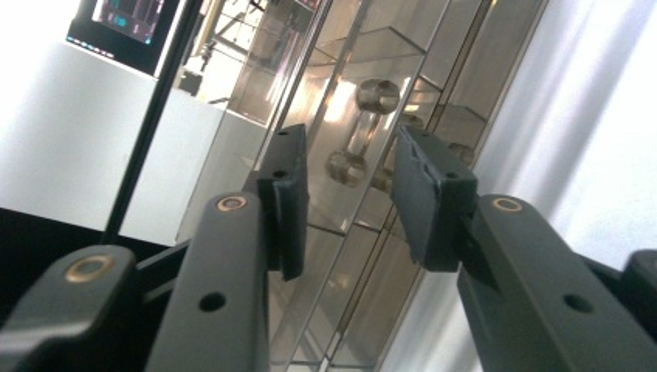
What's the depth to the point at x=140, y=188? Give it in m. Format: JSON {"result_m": 1.359}
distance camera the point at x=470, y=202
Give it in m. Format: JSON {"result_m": 0.079}
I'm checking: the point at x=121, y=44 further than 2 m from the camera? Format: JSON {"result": false}
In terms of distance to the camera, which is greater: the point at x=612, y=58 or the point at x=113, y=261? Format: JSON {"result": "point at x=612, y=58"}
